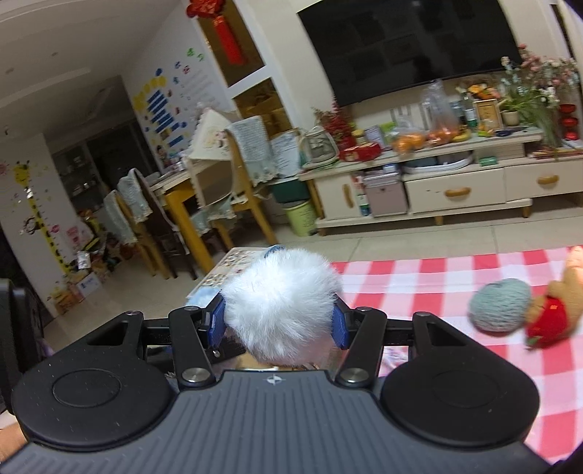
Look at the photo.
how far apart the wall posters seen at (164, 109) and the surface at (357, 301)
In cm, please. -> Roughly 260.6 cm
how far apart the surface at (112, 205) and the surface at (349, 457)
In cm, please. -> Roughly 230.8 cm
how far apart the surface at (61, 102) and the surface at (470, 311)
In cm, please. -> Roughly 381.0 cm
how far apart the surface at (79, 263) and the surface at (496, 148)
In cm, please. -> Roughly 403.6 cm
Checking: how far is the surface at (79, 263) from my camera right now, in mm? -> Roughly 2768 mm
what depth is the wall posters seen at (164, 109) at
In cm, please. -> Roughly 233.4 cm
